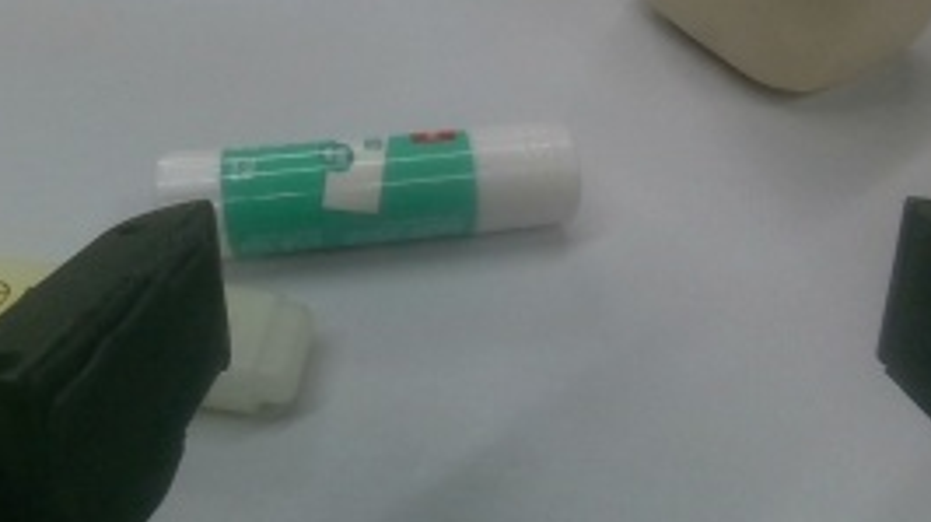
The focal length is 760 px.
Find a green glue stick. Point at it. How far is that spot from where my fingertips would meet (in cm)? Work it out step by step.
Where the fingertips would meet: pixel (544, 236), depth ≈ 11.4 cm
Green glue stick: pixel (432, 183), depth ≈ 17.5 cm
Forward = object depth − fingertip depth = 17.5 − 11.4 = 6.1 cm
Right of the fingertips ≈ -2.1 cm
Down from the fingertips ≈ -0.8 cm
Total distance = √(forward² + right² + down²) = √(6.1² + (-2.1)² + (-0.8)²) = 6.5 cm
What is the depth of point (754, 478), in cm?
15.6
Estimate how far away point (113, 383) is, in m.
0.067
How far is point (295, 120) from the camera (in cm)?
21.9
